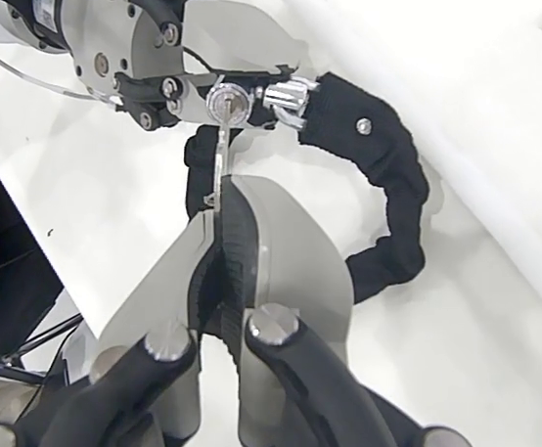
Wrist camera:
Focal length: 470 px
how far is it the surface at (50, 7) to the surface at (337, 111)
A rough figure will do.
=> 16 cm
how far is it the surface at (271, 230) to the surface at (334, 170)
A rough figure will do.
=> 21 cm
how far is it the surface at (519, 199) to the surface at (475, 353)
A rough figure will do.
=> 10 cm
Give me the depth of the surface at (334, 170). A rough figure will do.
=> 31 cm
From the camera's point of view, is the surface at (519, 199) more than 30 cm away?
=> Nope
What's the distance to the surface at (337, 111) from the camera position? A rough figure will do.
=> 21 cm
